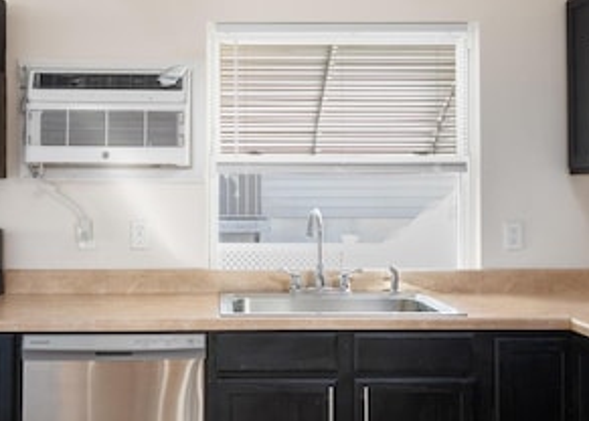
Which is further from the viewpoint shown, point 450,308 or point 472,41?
point 472,41

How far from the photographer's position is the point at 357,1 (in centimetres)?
296

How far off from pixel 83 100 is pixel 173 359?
44.0 inches

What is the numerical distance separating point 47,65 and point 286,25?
0.98 m

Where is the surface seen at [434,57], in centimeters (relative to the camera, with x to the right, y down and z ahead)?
(59, -65, 307)

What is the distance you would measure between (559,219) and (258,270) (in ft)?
4.15

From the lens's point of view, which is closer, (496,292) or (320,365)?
(320,365)

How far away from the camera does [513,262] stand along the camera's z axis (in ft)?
9.97

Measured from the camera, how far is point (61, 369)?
2.28 metres

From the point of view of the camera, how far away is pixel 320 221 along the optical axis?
9.52 ft

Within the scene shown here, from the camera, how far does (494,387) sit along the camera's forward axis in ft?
7.86

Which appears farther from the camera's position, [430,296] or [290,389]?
[430,296]

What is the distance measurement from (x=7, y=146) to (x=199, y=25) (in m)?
0.92

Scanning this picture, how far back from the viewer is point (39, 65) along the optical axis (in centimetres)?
285

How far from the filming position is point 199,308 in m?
2.52

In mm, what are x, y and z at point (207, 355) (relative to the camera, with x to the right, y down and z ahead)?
(-284, 468, 2345)

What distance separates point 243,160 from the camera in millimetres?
2984

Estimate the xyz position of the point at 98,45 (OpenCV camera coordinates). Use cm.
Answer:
(-80, -67, 288)

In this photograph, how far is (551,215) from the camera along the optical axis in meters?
3.05

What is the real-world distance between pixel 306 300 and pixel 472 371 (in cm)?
72

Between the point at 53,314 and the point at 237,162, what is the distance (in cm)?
100
